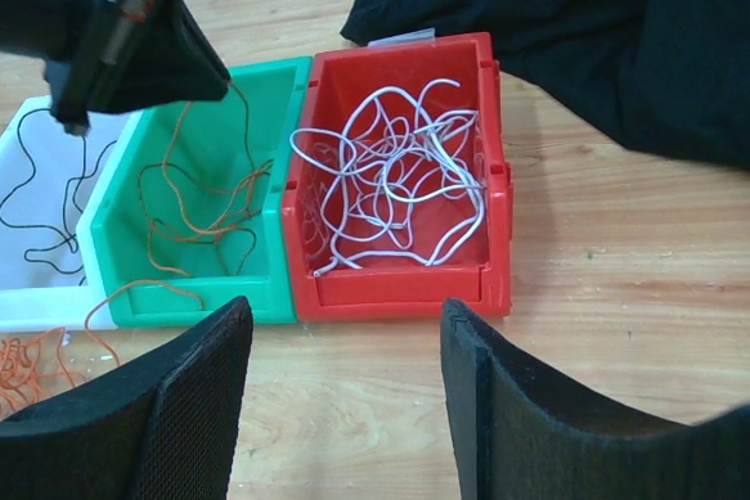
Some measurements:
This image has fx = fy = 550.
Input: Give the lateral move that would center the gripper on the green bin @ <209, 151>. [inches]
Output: 4.8 in to the left, more or less.
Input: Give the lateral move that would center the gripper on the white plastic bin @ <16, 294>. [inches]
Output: 8.8 in to the left, more or less.
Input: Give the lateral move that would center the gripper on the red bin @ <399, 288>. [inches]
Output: 0.9 in to the right, more or less.
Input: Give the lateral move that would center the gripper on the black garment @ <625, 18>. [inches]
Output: 8.0 in to the right, more or less.
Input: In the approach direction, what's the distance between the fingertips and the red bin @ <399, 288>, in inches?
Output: Estimated 3.7 in.
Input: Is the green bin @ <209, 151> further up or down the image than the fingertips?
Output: The green bin @ <209, 151> is further up in the image.
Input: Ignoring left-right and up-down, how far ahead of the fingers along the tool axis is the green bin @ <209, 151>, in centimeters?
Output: Estimated 25.6 cm.
